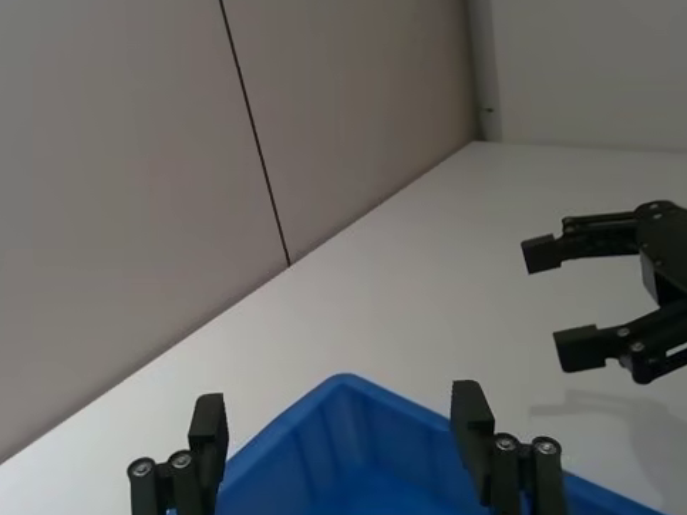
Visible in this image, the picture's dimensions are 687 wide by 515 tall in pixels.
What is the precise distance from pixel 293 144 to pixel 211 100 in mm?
119

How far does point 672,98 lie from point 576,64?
0.12 metres

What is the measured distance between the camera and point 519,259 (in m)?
0.57

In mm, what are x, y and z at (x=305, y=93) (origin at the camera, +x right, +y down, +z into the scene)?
(-43, -185, 618)

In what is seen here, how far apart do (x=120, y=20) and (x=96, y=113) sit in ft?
0.27

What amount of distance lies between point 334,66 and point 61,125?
328 mm

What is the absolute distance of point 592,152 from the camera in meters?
0.77

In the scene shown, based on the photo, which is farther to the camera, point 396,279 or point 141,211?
point 396,279

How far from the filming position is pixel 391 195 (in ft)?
2.52

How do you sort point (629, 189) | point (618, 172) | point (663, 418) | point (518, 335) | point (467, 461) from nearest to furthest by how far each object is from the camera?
1. point (467, 461)
2. point (663, 418)
3. point (518, 335)
4. point (629, 189)
5. point (618, 172)

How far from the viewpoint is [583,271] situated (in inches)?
21.02

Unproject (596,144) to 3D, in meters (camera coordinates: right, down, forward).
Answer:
(0.346, -0.156, 0.780)

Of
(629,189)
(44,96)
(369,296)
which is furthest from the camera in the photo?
(629,189)

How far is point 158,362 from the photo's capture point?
0.52 meters

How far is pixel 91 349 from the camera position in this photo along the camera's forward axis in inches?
19.06

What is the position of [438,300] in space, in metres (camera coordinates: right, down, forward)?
(0.087, 0.040, 0.531)

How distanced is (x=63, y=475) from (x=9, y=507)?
39 mm

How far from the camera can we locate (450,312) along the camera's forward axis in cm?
51.3

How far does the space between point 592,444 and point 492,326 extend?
0.13m

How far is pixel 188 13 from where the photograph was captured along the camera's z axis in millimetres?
492

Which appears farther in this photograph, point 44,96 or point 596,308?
point 596,308

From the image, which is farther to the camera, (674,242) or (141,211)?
(141,211)

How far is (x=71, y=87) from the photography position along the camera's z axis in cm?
42.7
